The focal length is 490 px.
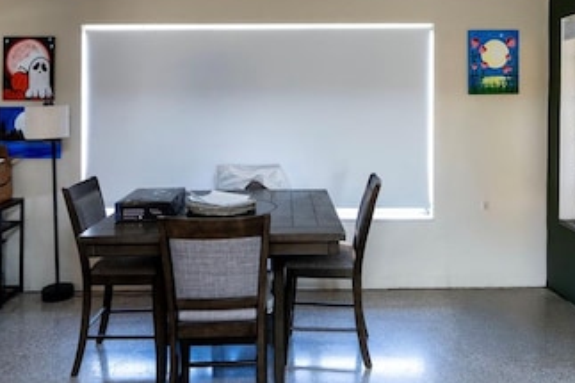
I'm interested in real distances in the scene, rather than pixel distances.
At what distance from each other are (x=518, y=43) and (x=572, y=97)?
55cm

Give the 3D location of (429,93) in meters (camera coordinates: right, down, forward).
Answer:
(1.12, -0.80, 3.95)

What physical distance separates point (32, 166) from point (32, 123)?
473mm

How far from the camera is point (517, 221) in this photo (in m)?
4.16

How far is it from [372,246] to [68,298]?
241 centimetres

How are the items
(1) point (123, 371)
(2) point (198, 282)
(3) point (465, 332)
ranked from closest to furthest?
(2) point (198, 282)
(1) point (123, 371)
(3) point (465, 332)

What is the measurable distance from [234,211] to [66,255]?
6.62 ft

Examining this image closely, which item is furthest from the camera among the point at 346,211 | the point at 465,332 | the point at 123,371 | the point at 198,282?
the point at 346,211

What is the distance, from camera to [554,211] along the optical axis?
13.3 ft

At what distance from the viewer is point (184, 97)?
12.5 ft

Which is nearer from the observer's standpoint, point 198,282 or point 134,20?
point 198,282

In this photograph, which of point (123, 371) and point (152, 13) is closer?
point (123, 371)

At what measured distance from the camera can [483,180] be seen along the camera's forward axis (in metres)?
4.08

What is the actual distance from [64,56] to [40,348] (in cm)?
212

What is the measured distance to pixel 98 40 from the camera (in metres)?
3.65

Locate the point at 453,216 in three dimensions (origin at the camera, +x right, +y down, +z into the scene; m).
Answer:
(1.29, 0.17, 4.11)

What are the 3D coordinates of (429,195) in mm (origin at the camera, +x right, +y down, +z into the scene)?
(1118, -1, 4088)

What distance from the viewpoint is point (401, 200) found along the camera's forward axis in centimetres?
408

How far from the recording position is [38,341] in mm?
3085

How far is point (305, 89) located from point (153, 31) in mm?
1297

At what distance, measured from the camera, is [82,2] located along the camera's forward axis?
3568mm

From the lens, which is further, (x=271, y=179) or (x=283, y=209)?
(x=271, y=179)

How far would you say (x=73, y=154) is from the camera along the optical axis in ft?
12.3
